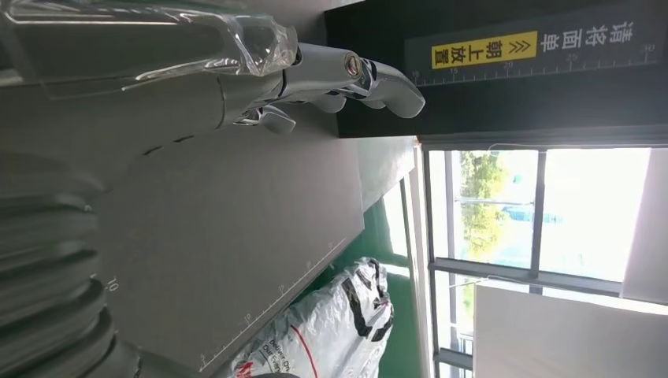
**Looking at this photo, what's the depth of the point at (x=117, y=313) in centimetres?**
about 19 centimetres

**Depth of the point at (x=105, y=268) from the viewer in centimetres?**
about 19 centimetres

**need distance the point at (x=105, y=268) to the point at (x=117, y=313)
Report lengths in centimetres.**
about 3 centimetres

